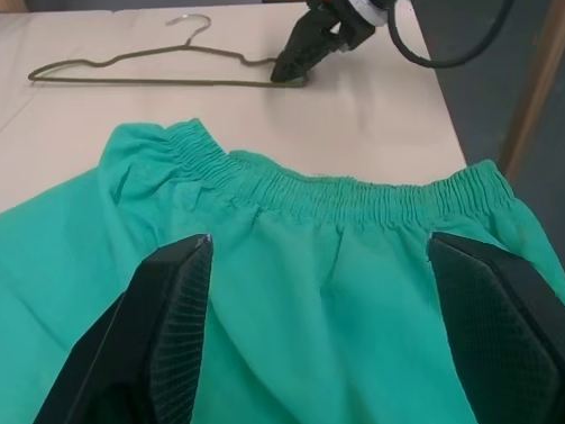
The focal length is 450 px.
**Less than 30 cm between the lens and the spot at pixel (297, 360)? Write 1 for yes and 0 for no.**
1

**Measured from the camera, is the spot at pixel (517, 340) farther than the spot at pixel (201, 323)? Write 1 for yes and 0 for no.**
0

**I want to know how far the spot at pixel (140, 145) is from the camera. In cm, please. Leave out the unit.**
29.6

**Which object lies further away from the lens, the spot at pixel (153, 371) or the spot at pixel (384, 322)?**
spot at pixel (384, 322)

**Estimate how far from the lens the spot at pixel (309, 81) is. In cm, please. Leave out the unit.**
40.6

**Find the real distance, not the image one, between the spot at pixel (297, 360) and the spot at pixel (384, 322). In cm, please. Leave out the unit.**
4.4

